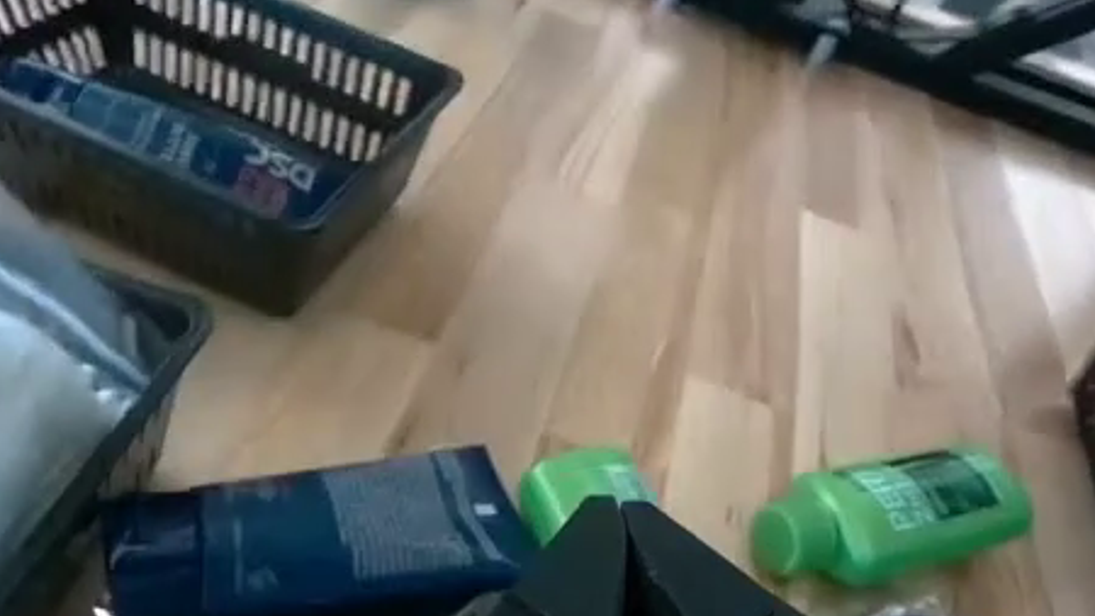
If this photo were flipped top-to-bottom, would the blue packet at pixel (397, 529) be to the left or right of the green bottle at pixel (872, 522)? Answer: left
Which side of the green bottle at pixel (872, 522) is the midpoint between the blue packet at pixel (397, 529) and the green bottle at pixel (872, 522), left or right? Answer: left
